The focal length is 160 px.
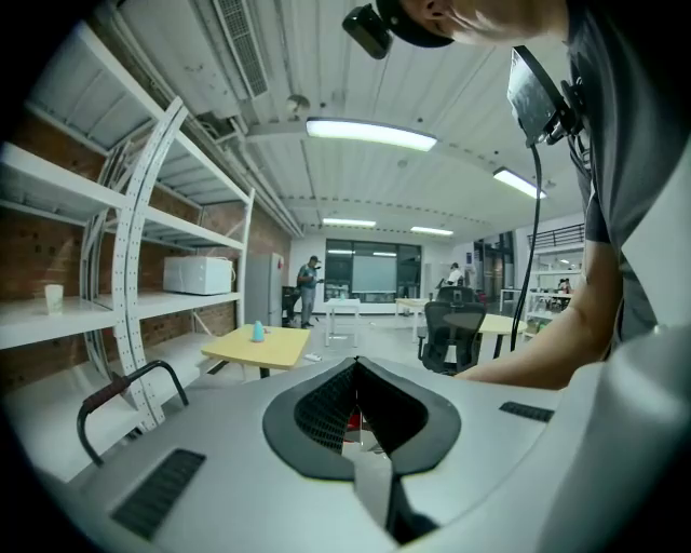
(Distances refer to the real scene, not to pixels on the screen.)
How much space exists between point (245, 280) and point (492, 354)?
161.20 inches

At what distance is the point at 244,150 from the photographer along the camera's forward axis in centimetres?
133.9

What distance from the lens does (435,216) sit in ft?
12.152

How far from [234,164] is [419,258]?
527.5 centimetres

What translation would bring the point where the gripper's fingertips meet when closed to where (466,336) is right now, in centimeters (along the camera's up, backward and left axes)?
(-47.1, -109.6, -100.5)

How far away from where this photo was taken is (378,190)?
116.52 inches

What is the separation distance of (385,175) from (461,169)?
47.80 inches

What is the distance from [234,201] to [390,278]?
4697mm

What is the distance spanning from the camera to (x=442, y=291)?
52.29 inches

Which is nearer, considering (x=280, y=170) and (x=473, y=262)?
(x=280, y=170)

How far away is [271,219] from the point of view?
11.229ft

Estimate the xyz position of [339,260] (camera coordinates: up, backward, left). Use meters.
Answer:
(0.505, -5.213, 0.359)

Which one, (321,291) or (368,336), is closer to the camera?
(368,336)

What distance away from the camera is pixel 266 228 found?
3190 millimetres

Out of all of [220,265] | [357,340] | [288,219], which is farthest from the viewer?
[288,219]

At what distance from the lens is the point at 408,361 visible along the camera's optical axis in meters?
2.237

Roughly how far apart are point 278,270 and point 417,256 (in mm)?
4374

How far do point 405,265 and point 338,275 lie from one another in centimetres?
220.8

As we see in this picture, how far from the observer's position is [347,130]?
118.6cm

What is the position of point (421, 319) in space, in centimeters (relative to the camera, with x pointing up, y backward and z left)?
(-124.9, -448.5, -206.9)

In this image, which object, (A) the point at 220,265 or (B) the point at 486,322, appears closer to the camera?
(A) the point at 220,265

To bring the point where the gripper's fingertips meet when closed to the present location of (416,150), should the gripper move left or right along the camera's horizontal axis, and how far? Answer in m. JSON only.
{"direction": "right", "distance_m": 0.875}

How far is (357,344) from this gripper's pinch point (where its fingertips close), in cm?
307.6

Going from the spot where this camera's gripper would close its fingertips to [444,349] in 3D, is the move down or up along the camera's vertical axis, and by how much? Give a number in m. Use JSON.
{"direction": "down", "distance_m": 0.590}

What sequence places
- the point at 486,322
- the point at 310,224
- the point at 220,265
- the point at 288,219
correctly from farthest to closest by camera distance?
the point at 310,224, the point at 288,219, the point at 486,322, the point at 220,265

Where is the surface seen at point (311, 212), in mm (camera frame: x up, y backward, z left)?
(1690, -4063, 1029)

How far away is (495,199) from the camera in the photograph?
8.185 feet
